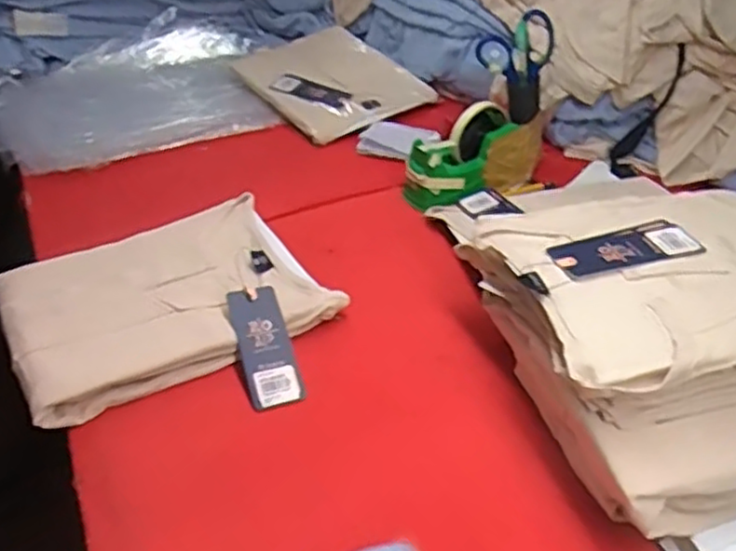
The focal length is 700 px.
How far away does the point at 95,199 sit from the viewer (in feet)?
2.935

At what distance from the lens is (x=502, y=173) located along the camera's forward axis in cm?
86.1

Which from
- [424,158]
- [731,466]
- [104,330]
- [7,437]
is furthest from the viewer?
[7,437]

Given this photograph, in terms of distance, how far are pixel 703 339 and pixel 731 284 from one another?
0.254 feet

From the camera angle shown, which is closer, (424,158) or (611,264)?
(611,264)

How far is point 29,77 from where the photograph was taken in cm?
108.5

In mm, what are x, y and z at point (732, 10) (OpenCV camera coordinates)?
(424, -308, 819)

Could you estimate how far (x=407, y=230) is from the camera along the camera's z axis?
805mm

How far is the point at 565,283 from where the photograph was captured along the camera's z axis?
54.3 centimetres

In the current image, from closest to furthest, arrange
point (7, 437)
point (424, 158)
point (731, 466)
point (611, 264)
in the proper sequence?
point (731, 466) < point (611, 264) < point (424, 158) < point (7, 437)

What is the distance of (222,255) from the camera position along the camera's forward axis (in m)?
0.729

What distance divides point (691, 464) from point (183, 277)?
0.476m

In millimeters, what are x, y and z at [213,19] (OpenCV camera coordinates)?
(-261, -434, 1190)

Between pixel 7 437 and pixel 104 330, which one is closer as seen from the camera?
pixel 104 330

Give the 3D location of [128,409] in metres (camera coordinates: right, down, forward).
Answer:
(-0.204, 0.114, 0.598)

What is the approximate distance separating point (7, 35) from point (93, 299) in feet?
2.067

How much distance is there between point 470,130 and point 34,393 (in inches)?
21.70

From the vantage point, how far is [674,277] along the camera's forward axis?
0.549 meters

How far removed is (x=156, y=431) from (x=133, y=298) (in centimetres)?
14.1

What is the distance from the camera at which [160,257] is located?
0.725 metres

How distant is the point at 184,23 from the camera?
118.2 cm

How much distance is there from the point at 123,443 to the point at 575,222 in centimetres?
42.4
